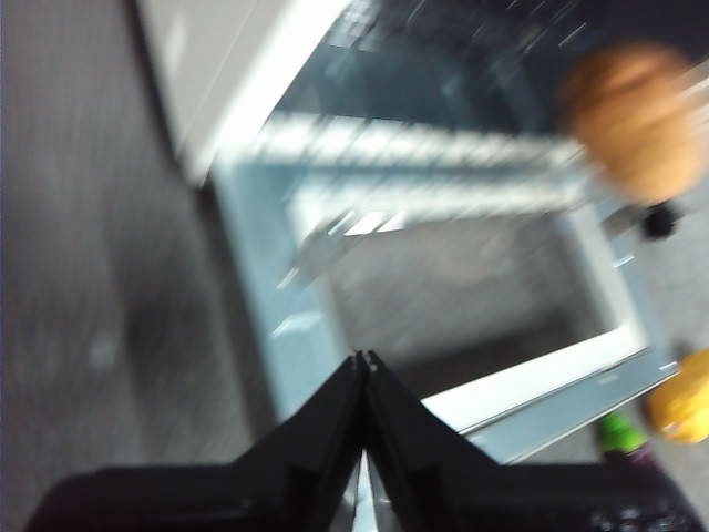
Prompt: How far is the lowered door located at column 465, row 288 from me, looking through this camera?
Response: 0.330m.

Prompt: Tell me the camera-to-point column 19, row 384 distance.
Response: 0.187m.

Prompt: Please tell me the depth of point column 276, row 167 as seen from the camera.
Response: 0.231m.

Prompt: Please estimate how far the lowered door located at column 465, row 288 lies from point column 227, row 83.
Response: 0.207m.

